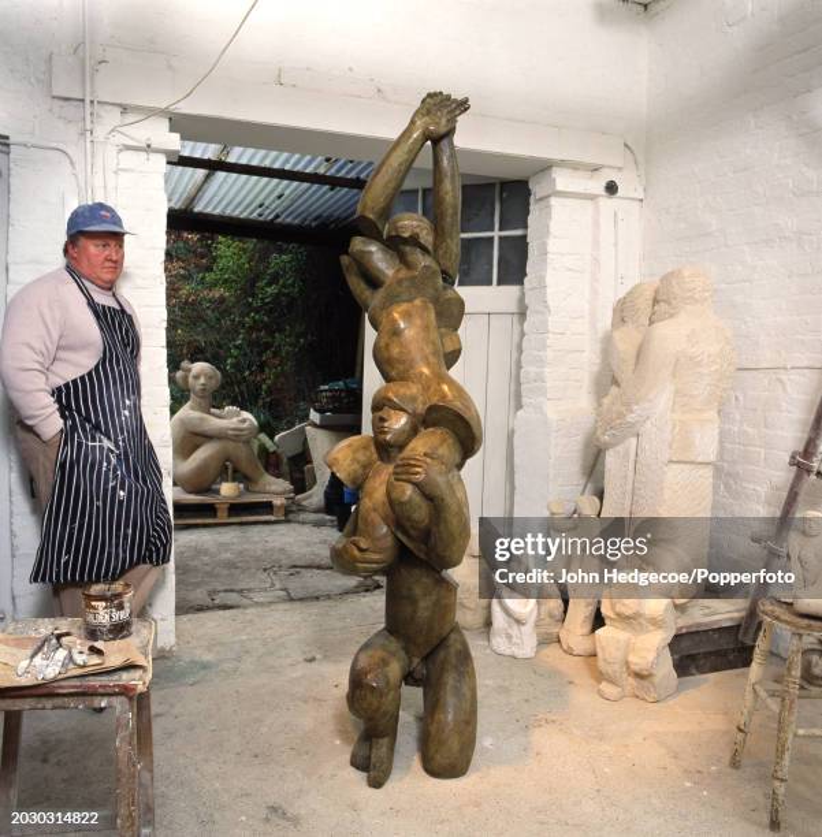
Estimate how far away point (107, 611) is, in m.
1.945
